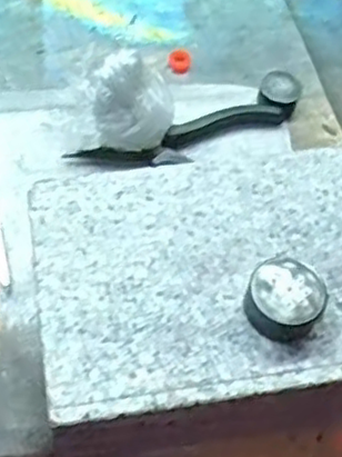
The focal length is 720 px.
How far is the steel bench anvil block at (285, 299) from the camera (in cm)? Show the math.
Edge pixels: (243, 299), (328, 299)
Real size ≈ 4.3 cm
Size in the image = 328 - 243 = 85 px
Depth = focal length · real size / size in the image = 720 · 4.3 / 85 = 36.4 cm
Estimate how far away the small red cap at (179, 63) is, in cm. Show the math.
Edge pixels: (179, 48), (179, 74)
Real size ≈ 2.0 cm
Size in the image = 74 - 48 = 26 px
Depth = focal length · real size / size in the image = 720 · 2.0 / 26 = 55.4 cm
